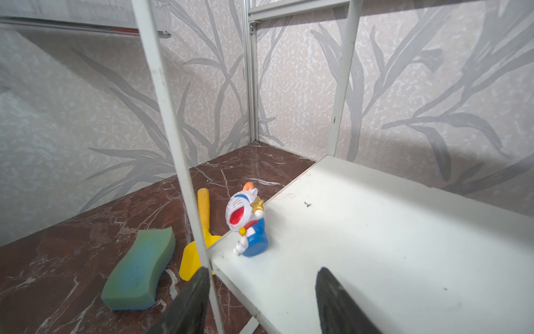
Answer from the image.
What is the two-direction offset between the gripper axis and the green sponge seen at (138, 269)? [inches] 6.8 inches to the left, then 6.1 inches down
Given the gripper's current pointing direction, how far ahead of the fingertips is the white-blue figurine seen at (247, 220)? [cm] around 3.7 centimeters
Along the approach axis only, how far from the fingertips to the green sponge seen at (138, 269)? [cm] around 12.1 centimeters
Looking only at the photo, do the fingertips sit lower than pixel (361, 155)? yes
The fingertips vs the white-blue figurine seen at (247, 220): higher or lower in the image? lower
